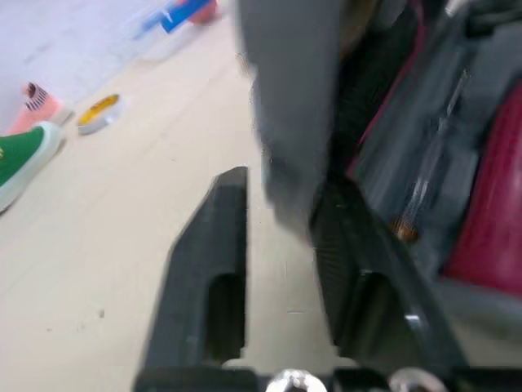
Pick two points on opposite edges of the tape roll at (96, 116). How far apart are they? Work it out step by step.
Actual span ≈ 7.8 cm
Opposite edges: (78, 128), (121, 101)
Span in the image = √((121 − 78)² + (128 − 101)²) = 51 px
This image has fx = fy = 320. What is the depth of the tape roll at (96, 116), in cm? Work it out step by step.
Distance = focal length × actual span / span in the image = 320 × 7.8 / 51 = 48.9 cm
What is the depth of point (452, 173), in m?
0.132
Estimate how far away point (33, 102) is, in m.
0.565
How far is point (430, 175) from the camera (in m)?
0.136
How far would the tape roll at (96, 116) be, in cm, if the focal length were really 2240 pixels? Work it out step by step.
Distance = focal length × actual span / span in the image = 2240 × 7.8 / 51 = 342.6 cm
